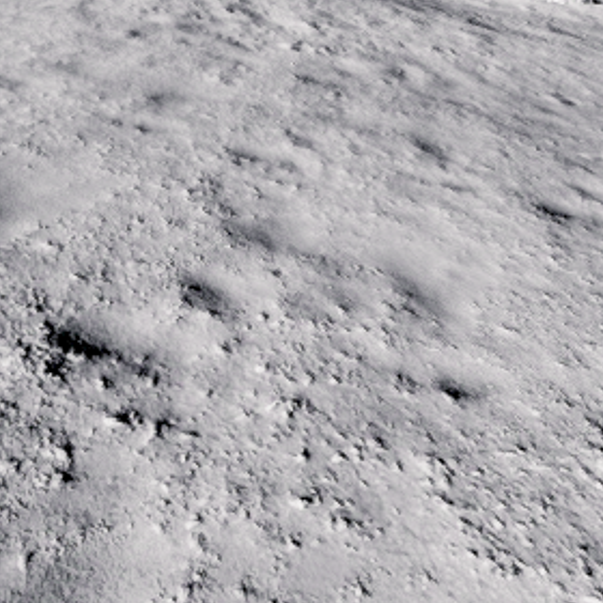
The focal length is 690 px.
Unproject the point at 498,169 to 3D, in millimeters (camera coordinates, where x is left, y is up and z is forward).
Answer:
(-2882, 1919, 9678)

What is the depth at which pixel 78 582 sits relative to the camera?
13.2 feet

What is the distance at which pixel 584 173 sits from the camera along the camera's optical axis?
9928 millimetres

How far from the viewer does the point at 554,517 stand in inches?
176

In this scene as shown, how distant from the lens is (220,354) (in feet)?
18.4

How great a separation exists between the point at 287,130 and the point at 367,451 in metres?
6.27

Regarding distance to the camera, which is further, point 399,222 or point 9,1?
point 9,1

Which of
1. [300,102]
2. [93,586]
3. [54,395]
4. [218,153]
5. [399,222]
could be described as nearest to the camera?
[93,586]

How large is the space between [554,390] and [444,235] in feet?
8.64

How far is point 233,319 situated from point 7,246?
213cm

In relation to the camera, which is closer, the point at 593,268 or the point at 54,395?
the point at 54,395

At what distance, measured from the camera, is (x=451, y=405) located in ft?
17.3

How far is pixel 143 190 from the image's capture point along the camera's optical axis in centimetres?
783

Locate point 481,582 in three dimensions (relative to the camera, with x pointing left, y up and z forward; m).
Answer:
(-1.02, -1.51, 4.09)

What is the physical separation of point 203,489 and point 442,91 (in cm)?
1040

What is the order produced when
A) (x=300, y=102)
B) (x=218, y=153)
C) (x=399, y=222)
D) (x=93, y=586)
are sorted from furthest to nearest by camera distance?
(x=300, y=102)
(x=218, y=153)
(x=399, y=222)
(x=93, y=586)

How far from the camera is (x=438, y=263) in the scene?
712 centimetres

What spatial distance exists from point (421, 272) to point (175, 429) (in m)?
3.00

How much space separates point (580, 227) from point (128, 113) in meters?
6.30

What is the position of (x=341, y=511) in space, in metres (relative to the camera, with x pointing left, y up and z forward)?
(-0.28, -1.19, 4.45)

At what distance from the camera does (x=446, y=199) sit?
8.56 m

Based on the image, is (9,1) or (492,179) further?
(9,1)

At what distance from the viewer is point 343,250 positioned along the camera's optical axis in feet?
23.5
